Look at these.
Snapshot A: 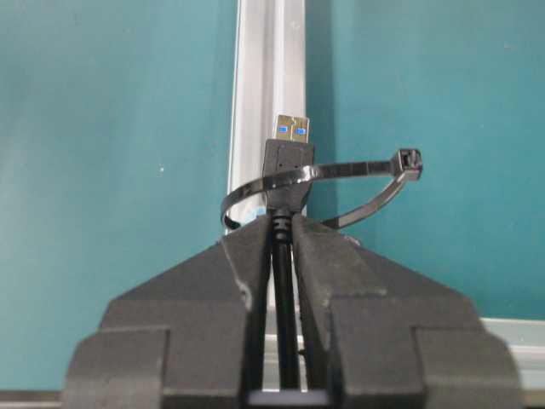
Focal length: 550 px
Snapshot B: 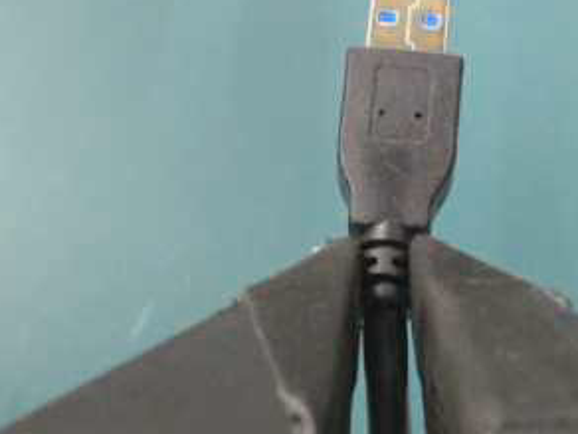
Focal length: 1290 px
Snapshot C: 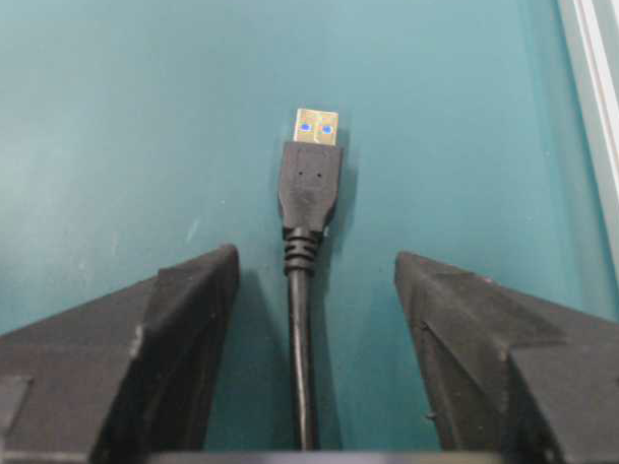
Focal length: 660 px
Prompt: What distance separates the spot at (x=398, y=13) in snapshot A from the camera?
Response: 301 mm

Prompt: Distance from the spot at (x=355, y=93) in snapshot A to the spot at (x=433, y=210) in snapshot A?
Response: 70 mm

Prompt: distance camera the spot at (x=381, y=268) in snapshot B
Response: 157 mm

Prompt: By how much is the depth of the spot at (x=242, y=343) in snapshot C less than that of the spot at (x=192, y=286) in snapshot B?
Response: 71 mm

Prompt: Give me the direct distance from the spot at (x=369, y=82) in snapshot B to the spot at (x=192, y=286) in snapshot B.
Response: 75 mm

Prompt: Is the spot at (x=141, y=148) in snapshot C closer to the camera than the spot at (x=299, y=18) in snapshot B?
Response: Yes

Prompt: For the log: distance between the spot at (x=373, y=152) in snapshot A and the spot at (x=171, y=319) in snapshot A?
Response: 201 mm

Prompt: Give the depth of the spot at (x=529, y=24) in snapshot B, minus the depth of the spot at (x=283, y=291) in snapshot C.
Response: 92 mm

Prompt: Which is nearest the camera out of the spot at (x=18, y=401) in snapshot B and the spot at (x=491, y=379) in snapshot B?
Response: The spot at (x=491, y=379) in snapshot B

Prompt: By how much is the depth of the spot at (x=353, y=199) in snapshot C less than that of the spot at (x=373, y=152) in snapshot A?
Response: 101 mm

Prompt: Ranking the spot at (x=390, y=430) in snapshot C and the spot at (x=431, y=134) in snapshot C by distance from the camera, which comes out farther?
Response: The spot at (x=431, y=134) in snapshot C

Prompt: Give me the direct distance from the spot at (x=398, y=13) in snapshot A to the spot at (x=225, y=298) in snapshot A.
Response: 263 mm

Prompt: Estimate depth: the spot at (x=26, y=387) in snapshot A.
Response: 197 mm

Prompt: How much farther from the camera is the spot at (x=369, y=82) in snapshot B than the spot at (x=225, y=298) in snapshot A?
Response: 86 mm

